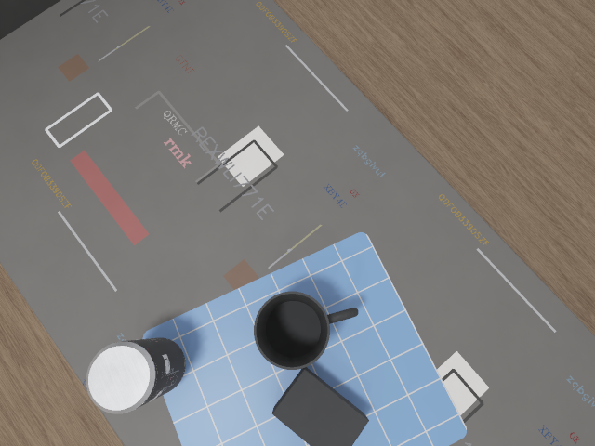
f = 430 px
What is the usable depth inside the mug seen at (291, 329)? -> 4 inches.
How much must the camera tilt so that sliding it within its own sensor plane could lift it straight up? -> 77 deg.
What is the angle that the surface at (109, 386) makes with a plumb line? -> 90 deg.
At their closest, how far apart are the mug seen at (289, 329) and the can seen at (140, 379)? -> 4 inches.
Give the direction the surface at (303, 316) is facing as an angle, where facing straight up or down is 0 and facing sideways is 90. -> 0 deg.
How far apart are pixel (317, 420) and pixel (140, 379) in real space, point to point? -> 8 inches.
